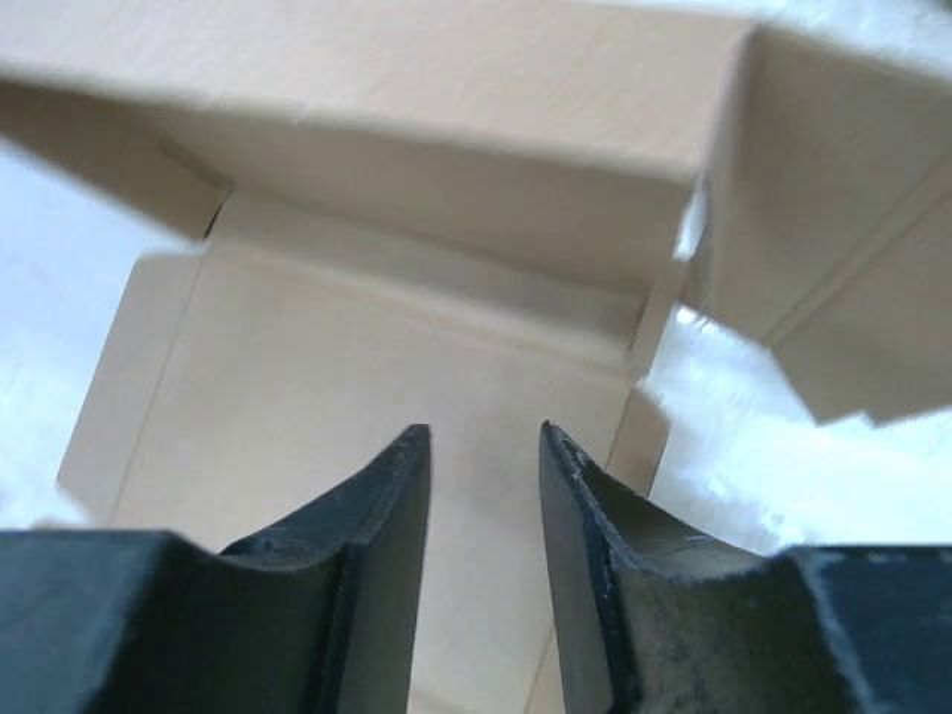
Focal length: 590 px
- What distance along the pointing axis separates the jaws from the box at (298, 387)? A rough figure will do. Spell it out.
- seven centimetres
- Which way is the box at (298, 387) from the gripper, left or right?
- left
